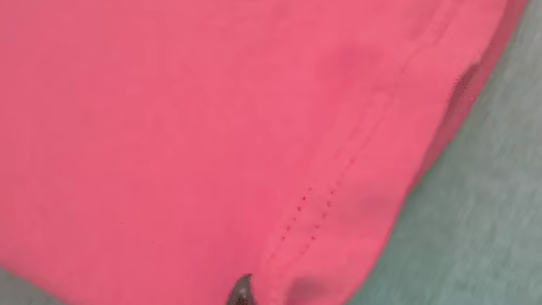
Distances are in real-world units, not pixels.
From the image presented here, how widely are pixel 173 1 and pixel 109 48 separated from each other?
0.084ft

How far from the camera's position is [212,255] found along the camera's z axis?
0.134m

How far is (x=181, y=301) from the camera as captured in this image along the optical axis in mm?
130

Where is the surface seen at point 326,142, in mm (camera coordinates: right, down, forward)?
(16, -3, 143)

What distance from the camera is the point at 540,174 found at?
0.140 m

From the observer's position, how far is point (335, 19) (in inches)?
6.30

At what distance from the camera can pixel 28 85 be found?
6.26 inches

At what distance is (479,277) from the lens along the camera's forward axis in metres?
0.129

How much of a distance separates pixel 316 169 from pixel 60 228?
0.258ft

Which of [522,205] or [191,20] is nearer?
[522,205]

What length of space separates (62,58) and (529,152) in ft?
0.481

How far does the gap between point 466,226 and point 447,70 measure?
0.148 feet

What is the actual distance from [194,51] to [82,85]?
0.121ft

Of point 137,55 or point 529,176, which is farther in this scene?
point 137,55

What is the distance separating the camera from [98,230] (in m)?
0.141

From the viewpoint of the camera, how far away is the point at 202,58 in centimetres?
15.9

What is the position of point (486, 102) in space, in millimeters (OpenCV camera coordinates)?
(65, -15, 151)

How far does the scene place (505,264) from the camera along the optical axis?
0.130 m

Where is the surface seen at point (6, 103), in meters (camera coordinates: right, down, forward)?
(-0.084, -0.015, 0.157)

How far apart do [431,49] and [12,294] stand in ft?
0.478

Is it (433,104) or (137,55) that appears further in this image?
(137,55)
